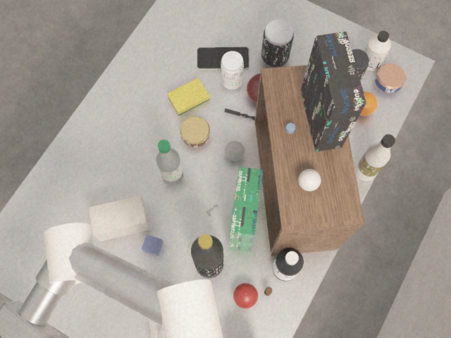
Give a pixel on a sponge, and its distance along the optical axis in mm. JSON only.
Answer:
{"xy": [188, 96], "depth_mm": 1569}

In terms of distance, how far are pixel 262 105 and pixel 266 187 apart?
225mm

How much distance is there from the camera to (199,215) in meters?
1.484

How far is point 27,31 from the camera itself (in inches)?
103.38

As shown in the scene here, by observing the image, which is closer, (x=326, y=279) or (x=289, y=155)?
(x=289, y=155)

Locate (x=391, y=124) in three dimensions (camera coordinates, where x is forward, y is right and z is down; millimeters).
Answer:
(1571, 479, -127)

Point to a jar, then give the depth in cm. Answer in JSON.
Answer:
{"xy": [232, 70], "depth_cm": 149.9}

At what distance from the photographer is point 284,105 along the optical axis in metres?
1.251

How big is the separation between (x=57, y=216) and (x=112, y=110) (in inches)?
13.44

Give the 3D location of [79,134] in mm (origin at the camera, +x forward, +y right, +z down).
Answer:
(1563, -420, -98)

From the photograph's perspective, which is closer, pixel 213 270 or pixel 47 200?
pixel 213 270

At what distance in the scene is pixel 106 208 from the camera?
1405 millimetres

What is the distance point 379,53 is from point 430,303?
80.7 centimetres

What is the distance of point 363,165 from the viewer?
1.442m

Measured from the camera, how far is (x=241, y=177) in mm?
1291

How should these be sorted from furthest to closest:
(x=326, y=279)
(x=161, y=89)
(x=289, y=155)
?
(x=326, y=279)
(x=161, y=89)
(x=289, y=155)

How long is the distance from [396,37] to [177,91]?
4.813ft

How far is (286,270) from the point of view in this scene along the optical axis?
4.301 ft

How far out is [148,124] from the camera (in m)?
1.573
